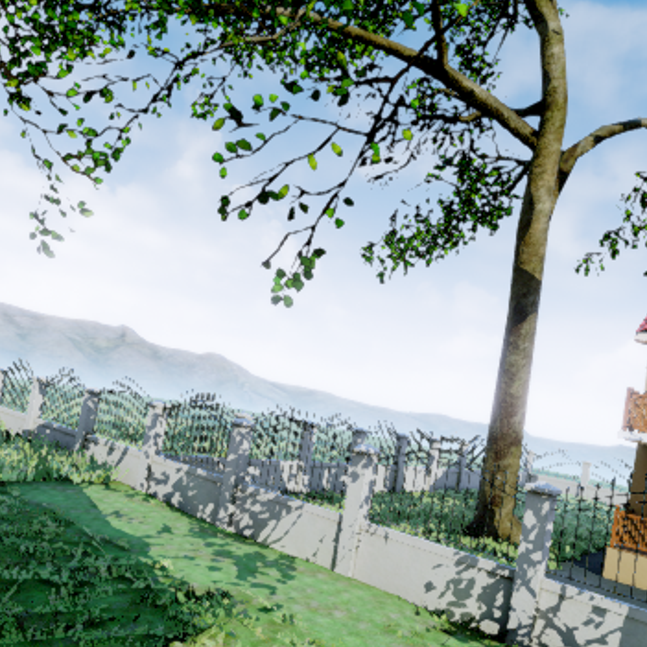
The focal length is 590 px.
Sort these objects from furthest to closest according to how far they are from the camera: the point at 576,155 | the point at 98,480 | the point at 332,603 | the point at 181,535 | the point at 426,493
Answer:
1. the point at 426,493
2. the point at 576,155
3. the point at 98,480
4. the point at 181,535
5. the point at 332,603

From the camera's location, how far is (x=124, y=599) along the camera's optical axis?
7218 mm

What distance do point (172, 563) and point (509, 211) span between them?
22.4 meters

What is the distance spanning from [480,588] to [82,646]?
6146mm

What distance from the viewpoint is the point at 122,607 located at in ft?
22.9

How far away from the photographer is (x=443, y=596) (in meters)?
9.52

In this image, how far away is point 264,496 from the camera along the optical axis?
12.1 m

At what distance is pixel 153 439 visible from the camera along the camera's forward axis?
14.6 metres

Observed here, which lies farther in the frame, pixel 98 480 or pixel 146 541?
pixel 98 480

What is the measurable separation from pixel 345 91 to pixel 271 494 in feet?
27.0

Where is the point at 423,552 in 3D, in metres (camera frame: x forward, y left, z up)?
(9.89, -1.65, -3.90)

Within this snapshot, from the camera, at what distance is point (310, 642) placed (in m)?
7.03

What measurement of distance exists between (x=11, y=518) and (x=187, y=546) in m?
3.13

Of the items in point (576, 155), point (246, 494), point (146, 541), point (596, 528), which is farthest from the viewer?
point (596, 528)

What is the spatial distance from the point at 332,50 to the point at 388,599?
1966cm

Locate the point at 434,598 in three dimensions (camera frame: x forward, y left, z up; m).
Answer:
(9.60, -1.79, -4.56)

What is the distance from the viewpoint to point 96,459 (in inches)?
603

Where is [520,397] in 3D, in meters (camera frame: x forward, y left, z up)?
(17.84, -5.74, -2.25)

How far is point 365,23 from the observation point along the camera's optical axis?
2236 centimetres

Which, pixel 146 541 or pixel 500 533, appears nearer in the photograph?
pixel 146 541

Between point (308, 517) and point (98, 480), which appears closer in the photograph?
point (308, 517)

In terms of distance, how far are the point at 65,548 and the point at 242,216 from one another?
19.8 feet

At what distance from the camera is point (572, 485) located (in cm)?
3567
